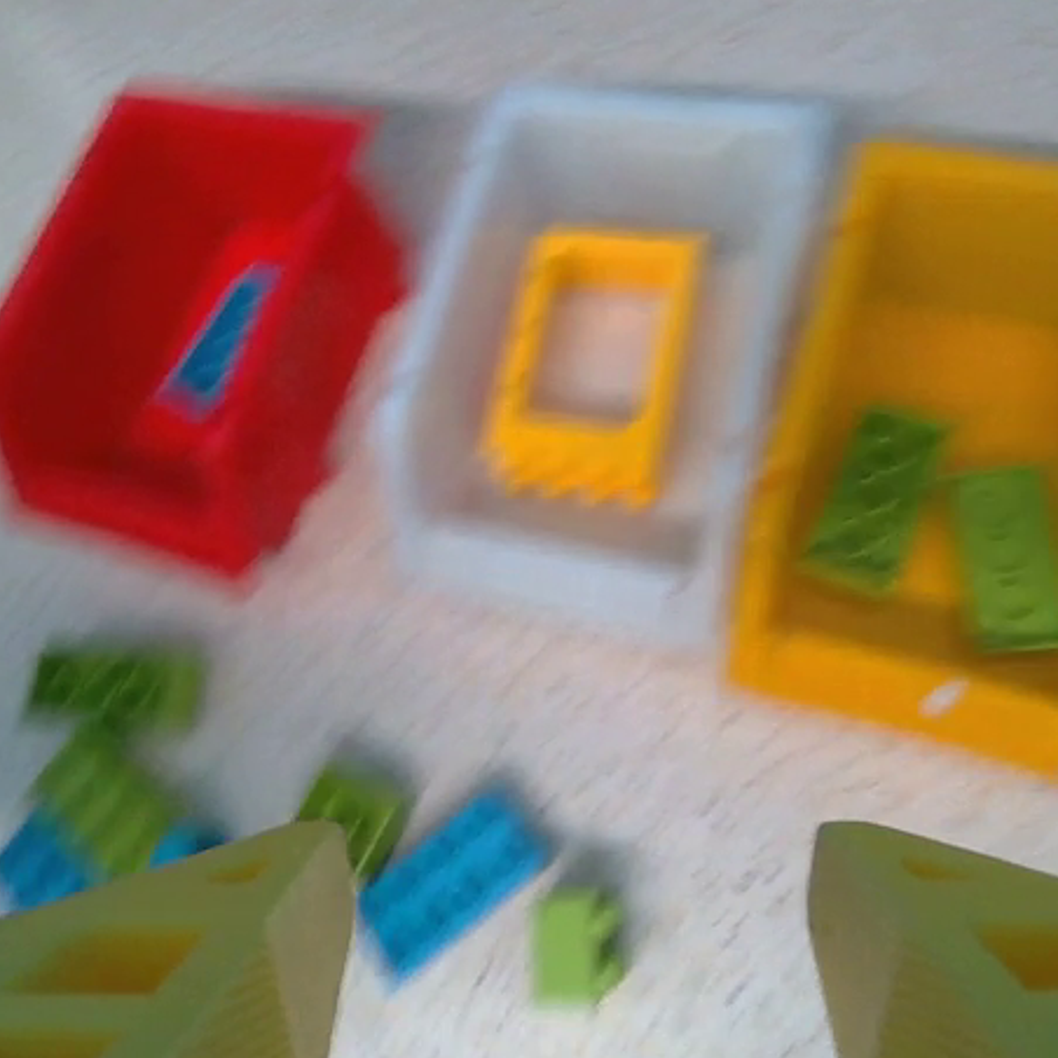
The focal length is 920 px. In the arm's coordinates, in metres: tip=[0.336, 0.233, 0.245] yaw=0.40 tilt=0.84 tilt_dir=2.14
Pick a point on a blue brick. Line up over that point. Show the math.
Blue brick: pixel (216, 342)
Where the gripper would land: (703, 870)
Error right in the picture ≈ -0.190 m
Error up in the picture ≈ 0.210 m
Picture right, in the arm's axes = (cos(yaw), sin(yaw)) = (cos(0.40), sin(0.40)) = (0.921, 0.389)
Picture up, in the arm's axes = (-sin(yaw), cos(yaw)) = (-0.389, 0.921)
Move = error right × picture right + error up × picture up = -0.190 × (0.921, 0.389) + 0.210 × (-0.389, 0.921) = (-0.257, 0.119) m
Target = tip + move = (0.336, 0.233) + (-0.257, 0.119) = (0.079, 0.352) m
Length of the move = √((-0.257)² + 0.119²) = 0.283 m
Lined up to begin with (within 0.02 m)? 0.283 ≥ 0.02, so no
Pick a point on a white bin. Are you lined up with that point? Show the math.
White bin: pixel (750, 153)
Where the gripper would land: (703, 870)
Error right in the picture ≈ 0.034 m
Error up in the picture ≈ 0.233 m
Picture right, in the arm's axes = (cos(yaw), sin(yaw)) = (cos(0.40), sin(0.40)) = (0.921, 0.389)
Picture up, in the arm's axes = (-sin(yaw), cos(yaw)) = (-0.389, 0.921)
Move = error right × picture right + error up × picture up = 0.034 × (0.921, 0.389) + 0.233 × (-0.389, 0.921) = (-0.059, 0.228) m
Target = tip + move = (0.336, 0.233) + (-0.059, 0.228) = (0.277, 0.461) m
Length of the move = √((-0.059)² + 0.228²) = 0.236 m
Lined up (within 0.02 m)? 0.236 ≥ 0.02, so no
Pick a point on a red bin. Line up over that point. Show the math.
Red bin: pixel (71, 354)
Where the gripper would land: (703, 870)
Error right in the picture ≈ -0.242 m
Error up in the picture ≈ 0.198 m
Picture right, in the arm's axes = (cos(yaw), sin(yaw)) = (cos(0.40), sin(0.40)) = (0.921, 0.389)
Picture up, in the arm's axes = (-sin(yaw), cos(yaw)) = (-0.389, 0.921)
Move = error right × picture right + error up × picture up = -0.242 × (0.921, 0.389) + 0.198 × (-0.389, 0.921) = (-0.300, 0.088) m
Target = tip + move = (0.336, 0.233) + (-0.300, 0.088) = (0.036, 0.321) m
Length of the move = √((-0.300)² + 0.088²) = 0.313 m
Lined up to begin with (within 0.02 m)? 0.313 ≥ 0.02, so no
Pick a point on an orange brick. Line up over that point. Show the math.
Orange brick: pixel (598, 366)
Where the gripper would land: (703, 870)
Error right in the picture ≈ -0.031 m
Error up in the picture ≈ 0.193 m
Picture right, in the arm's axes = (cos(yaw), sin(yaw)) = (cos(0.40), sin(0.40)) = (0.921, 0.389)
Picture up, in the arm's axes = (-sin(yaw), cos(yaw)) = (-0.389, 0.921)
Move = error right × picture right + error up × picture up = -0.031 × (0.921, 0.389) + 0.193 × (-0.389, 0.921) = (-0.104, 0.166) m
Target = tip + move = (0.336, 0.233) + (-0.104, 0.166) = (0.232, 0.399) m
Length of the move = √((-0.104)² + 0.166²) = 0.196 m
Lined up to begin with (within 0.02 m)? 0.196 ≥ 0.02, so no
